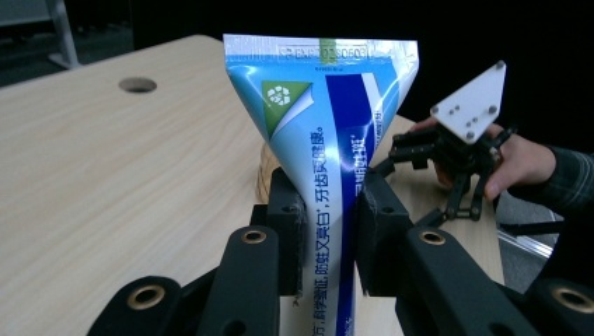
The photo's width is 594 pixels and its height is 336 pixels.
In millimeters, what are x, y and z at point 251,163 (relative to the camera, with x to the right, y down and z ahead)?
(-55, -6, 363)

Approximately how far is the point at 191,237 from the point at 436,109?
0.865ft

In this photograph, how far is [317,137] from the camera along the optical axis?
0.277ft

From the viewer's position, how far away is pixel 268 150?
0.28 metres

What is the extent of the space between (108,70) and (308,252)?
0.48 metres

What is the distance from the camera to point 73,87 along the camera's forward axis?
0.39 metres

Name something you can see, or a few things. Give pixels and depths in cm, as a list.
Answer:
- tube [336, 160]: 8.5 cm

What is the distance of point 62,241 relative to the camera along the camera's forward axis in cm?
23.8

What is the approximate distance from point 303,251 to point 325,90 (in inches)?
1.83

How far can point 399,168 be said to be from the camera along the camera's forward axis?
42.9cm

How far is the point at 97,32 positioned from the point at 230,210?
7.526 feet

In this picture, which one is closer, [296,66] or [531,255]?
[296,66]

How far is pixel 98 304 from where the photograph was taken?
0.21 m

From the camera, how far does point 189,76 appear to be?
48.3cm

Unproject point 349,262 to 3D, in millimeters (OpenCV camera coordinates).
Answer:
(16, 28, 90)

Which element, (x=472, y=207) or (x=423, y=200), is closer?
(x=472, y=207)

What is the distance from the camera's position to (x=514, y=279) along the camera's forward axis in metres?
1.26

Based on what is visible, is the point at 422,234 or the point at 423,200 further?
the point at 423,200
